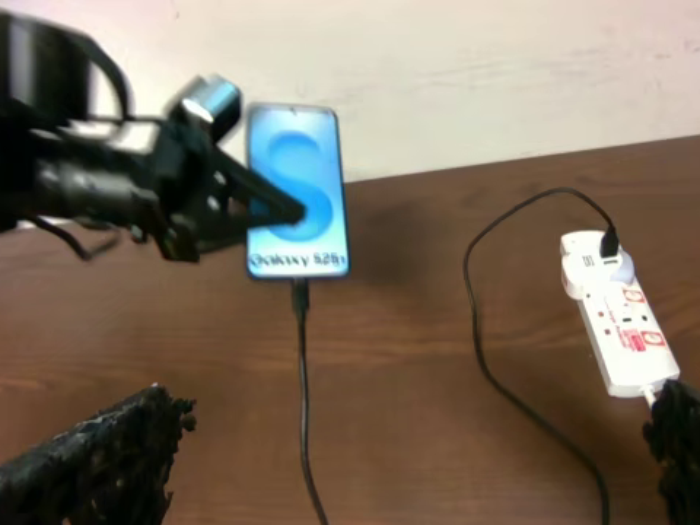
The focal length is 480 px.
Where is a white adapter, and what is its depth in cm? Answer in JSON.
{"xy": [638, 365], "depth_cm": 42.9}
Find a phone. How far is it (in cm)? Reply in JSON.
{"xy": [295, 152], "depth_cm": 37.1}
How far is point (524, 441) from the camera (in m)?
0.429
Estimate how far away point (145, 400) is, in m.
0.086
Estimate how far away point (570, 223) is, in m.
0.613
